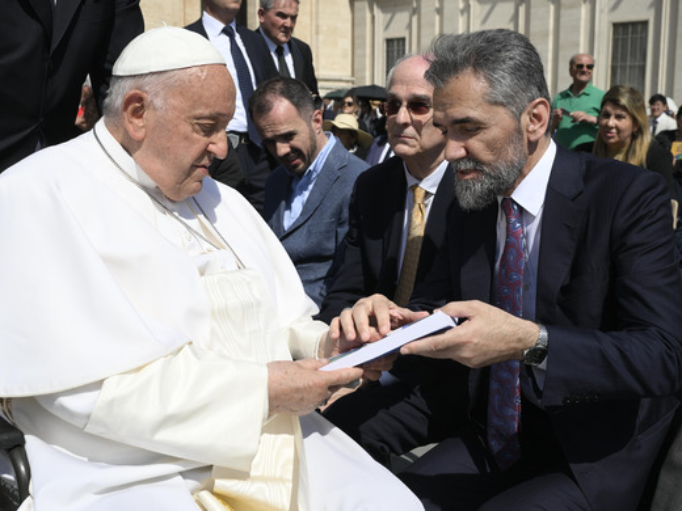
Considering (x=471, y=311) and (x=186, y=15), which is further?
(x=186, y=15)

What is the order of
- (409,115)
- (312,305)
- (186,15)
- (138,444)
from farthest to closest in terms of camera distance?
(186,15) > (409,115) > (312,305) > (138,444)

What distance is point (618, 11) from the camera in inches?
906

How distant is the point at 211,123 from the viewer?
7.70ft

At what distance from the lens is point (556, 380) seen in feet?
7.20

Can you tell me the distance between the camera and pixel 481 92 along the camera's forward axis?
2448 mm

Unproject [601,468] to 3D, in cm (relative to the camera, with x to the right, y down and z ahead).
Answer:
(75, 62, 232)

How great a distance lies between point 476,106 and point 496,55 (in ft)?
0.53

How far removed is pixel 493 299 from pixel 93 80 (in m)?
1.84

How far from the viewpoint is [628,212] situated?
2.36 metres

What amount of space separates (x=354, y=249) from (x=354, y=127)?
5.31m

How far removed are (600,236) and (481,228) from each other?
437 mm

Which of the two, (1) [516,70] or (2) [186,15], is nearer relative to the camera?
(1) [516,70]

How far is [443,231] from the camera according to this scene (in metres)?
3.23

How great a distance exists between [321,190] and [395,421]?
1548 mm

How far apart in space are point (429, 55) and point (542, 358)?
1557mm

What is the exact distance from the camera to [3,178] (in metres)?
2.13

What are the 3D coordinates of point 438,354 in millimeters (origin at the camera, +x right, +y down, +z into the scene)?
(267, 271, 2180)

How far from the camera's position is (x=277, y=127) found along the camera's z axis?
4415 mm

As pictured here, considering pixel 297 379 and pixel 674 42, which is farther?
pixel 674 42

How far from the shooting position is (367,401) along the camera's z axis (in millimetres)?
3123

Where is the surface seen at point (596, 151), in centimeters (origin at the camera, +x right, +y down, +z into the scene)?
(210, -86, 662)

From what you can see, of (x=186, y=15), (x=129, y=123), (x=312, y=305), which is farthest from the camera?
(x=186, y=15)
